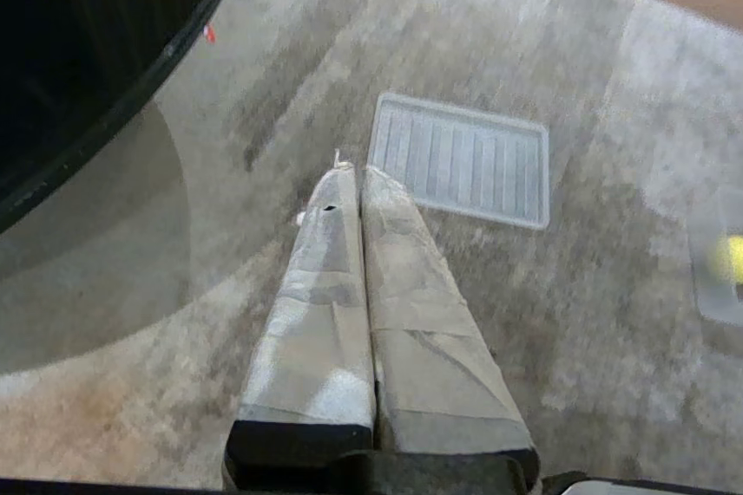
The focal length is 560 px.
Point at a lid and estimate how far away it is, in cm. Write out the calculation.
Position in the image: (459, 160)
Edges: (369, 142), (550, 178)
Size in the image = √((550 - 369)² + (178 - 142)²) = 185 px
Physical size ≈ 27.8 cm
Distance from the camera = focal length · physical size / size in the image = 560 · 27.8 / 185 = 84.2 cm
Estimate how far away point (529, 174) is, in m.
0.845
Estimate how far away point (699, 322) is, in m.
0.762
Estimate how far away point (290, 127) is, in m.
0.853
